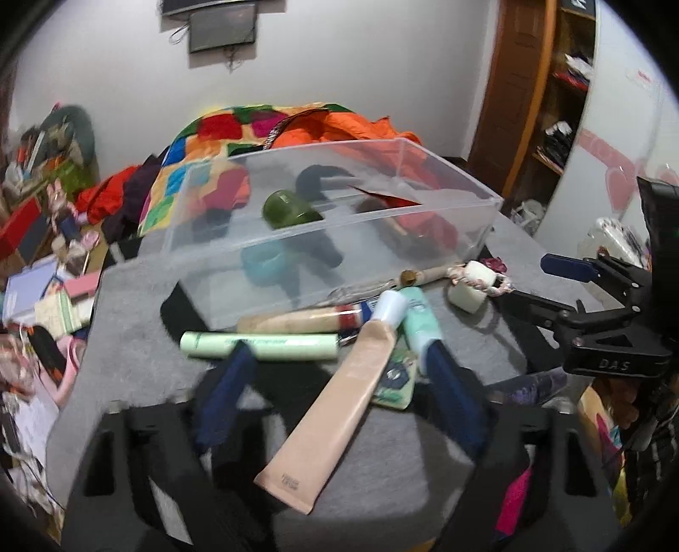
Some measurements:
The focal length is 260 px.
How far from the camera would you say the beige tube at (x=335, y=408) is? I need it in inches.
4.9 in
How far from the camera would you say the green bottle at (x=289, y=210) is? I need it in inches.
8.7 in
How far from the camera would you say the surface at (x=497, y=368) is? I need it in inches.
6.1 in
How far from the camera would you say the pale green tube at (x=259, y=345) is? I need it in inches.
6.0 in
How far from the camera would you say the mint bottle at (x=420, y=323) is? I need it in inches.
6.7 in
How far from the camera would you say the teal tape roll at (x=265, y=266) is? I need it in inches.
6.0 in
